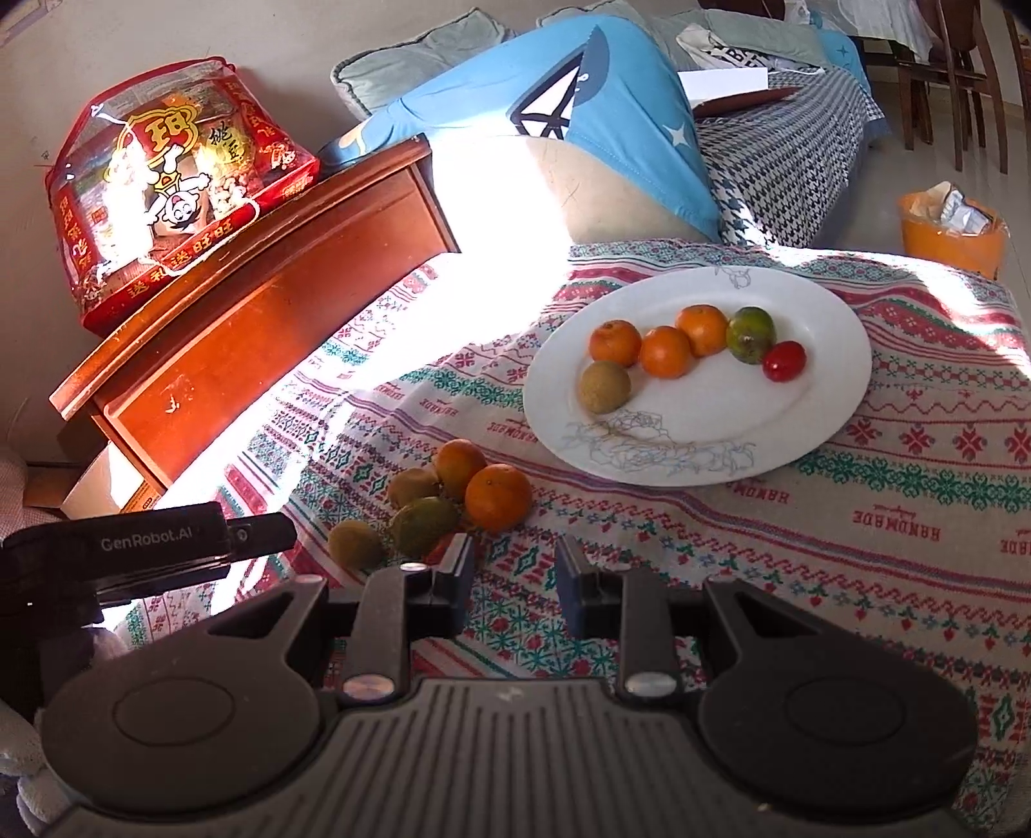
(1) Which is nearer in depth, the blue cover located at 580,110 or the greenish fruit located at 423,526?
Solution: It looks like the greenish fruit is nearer.
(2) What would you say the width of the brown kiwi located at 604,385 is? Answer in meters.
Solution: It measures about 0.030 m.
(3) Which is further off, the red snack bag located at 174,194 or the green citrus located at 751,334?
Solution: Farther: the red snack bag
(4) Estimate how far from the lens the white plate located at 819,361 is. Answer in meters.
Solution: Looks like 0.214 m.
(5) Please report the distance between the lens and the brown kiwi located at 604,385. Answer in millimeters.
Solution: The camera is 254 mm from the brown kiwi located at 604,385.
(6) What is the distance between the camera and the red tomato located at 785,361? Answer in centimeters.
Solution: Depth: 21.3 cm.
